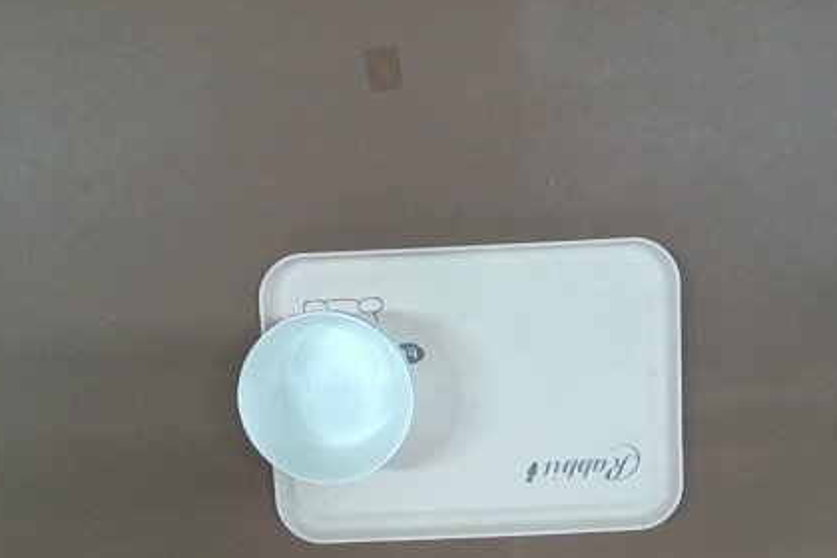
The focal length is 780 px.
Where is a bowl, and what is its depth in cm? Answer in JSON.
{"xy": [325, 399], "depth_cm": 56.4}
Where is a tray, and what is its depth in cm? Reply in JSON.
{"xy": [570, 415], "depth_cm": 57.9}
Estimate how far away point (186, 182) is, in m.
0.563
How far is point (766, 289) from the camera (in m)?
0.567
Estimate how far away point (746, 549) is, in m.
0.592
